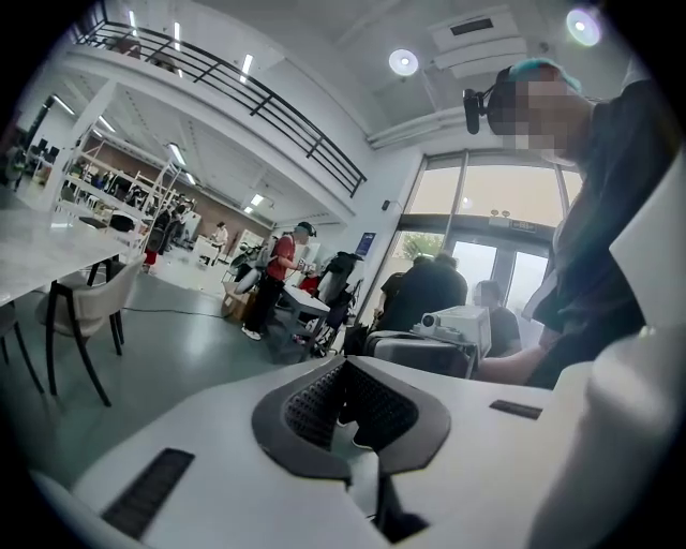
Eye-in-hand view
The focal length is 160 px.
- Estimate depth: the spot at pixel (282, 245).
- Roughly 1.9 m.
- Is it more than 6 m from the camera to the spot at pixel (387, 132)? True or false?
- False
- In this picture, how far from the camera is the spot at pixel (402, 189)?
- 2.8 m, roughly.
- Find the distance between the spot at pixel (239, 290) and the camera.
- It's about 1.9 m away.
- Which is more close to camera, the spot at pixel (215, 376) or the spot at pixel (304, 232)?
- That's the spot at pixel (215, 376).
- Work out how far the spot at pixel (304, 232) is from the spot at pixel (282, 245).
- They're about 0.3 m apart.
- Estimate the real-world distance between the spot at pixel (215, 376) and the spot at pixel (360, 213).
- ~3.5 m
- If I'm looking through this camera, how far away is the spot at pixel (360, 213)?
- Its depth is about 3.4 m.
